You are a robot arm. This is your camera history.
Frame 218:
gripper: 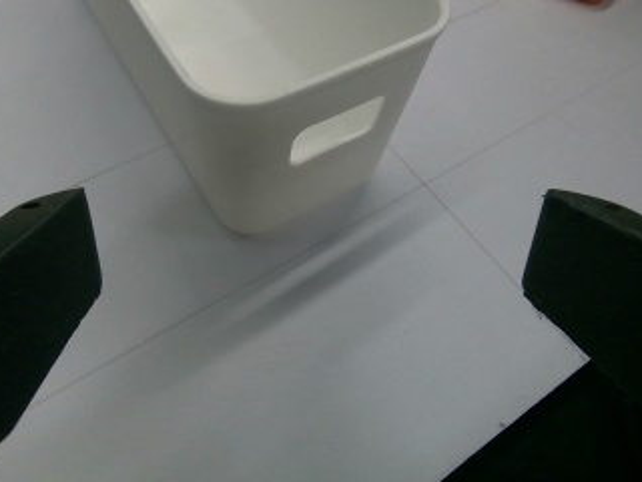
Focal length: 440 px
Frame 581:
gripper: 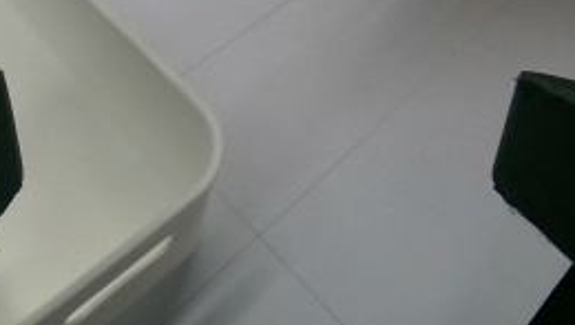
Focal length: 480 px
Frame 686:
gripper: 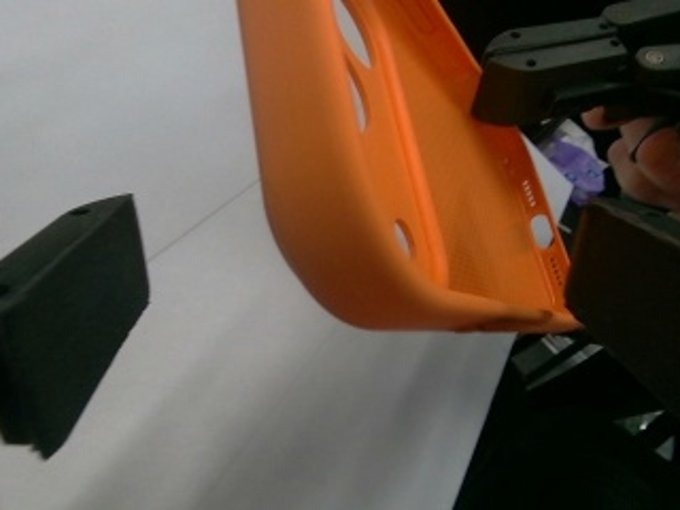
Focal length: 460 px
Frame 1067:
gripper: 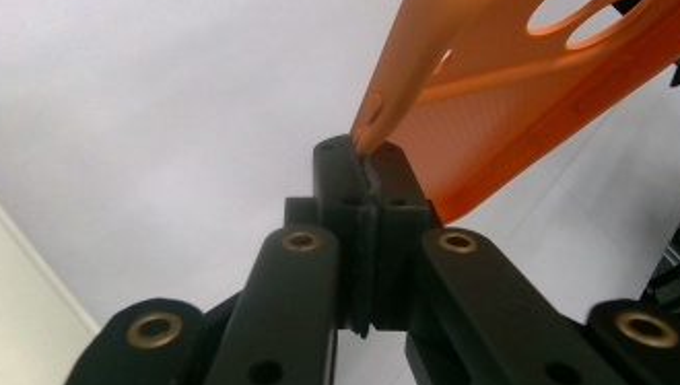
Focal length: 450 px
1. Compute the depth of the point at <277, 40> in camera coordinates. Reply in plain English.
From where the picture was taken, the point at <277, 40> is about 327 mm away.
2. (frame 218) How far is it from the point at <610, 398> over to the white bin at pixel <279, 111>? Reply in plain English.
A straight line from the point at <610, 398> to the white bin at pixel <279, 111> would be 180 mm long.
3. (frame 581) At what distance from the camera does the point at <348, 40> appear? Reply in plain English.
As far as I can tell, the point at <348, 40> is 283 mm from the camera.
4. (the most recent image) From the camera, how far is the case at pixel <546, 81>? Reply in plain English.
The picture puts the case at pixel <546, 81> at a depth of 146 mm.
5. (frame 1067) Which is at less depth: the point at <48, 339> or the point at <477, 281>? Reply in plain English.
Of the two, the point at <48, 339> and the point at <477, 281>, the one nearest the camera is the point at <477, 281>.
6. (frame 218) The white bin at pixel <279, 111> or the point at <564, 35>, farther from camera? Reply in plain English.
Of the white bin at pixel <279, 111> and the point at <564, 35>, the one farther from the camera is the point at <564, 35>.
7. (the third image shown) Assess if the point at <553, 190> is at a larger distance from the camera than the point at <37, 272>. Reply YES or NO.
YES.
